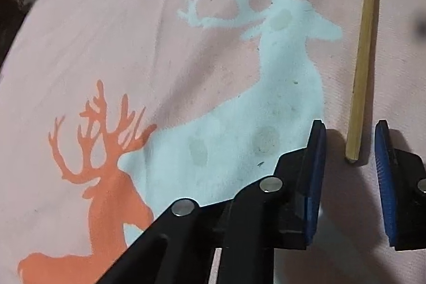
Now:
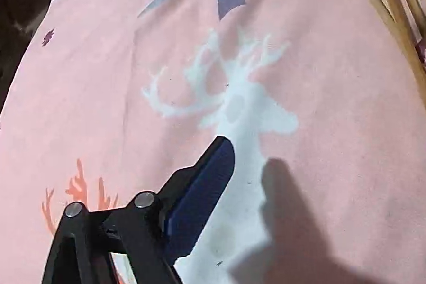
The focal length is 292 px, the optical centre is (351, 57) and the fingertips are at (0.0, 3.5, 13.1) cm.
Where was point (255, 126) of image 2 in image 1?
[302, 34]
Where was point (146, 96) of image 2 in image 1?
[183, 15]
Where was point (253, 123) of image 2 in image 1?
[299, 31]
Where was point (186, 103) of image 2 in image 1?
[231, 15]
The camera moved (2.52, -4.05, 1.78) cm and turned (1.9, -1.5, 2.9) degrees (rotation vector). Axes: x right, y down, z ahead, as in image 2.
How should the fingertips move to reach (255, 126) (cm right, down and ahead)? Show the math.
Same point in image 1: (302, 34)
Lens distortion: small
Without the rotation = (302, 34) rotated by (-1.9, 1.5, -2.9) degrees = (309, 46)
Disparity in y = 46 - 126 = -80 px
Pixels from centre = 46 - 57 = -11 px
Depth = (focal length × move down - pixels from centre × move ahead) / disparity = (292 × (-4.05) - (-11) × 1.78) / (-80) = (-1182.6 - (-19.58)) / (-80) = -1163.02 / (-80) = 14.5 cm
Right of the camera ≈ -5.0 cm
Down from the camera ≈ 3.6 cm
Offset = (right, down, depth) - fingertips = (-5.0, 3.6, 14.5) - (0.0, 3.5, 13.1) = (-5.0, 0.1, 1.4) cm
Between the fingers? maybe
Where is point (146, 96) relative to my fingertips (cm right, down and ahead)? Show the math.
Same point in image 1: (183, 15)
Lens distortion: too large to triangulate
Depth by eye ≈ 15.1 cm
Right of the camera ≈ -13.0 cm
Down from the camera ≈ 2.5 cm
Offset = (right, down, depth) - fingertips = (-13.0, 2.5, 15.1) - (0.0, 3.5, 13.1) = (-13.0, -1.0, 2.0) cm
Between the fingers? no
